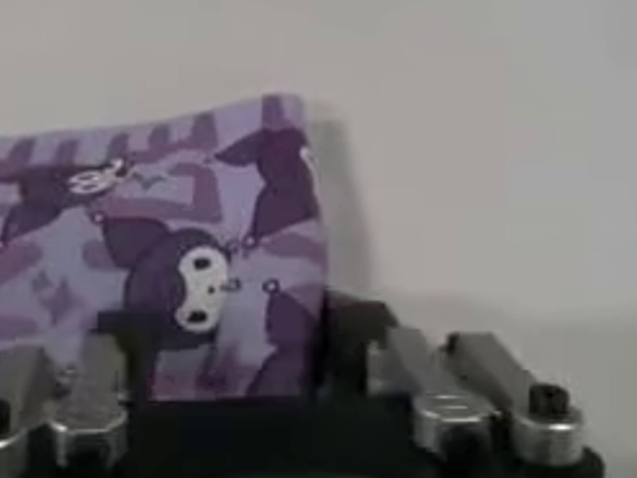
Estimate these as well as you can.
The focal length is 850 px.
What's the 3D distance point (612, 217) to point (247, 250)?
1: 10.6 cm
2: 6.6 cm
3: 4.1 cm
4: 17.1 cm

1

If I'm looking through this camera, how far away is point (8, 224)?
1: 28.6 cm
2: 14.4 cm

1

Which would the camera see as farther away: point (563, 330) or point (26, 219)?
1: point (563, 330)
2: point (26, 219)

2

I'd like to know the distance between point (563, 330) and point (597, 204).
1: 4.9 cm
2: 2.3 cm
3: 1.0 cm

1

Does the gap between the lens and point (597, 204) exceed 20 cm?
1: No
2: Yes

2

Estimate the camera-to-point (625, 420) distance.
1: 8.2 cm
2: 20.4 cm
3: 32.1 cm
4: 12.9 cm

2

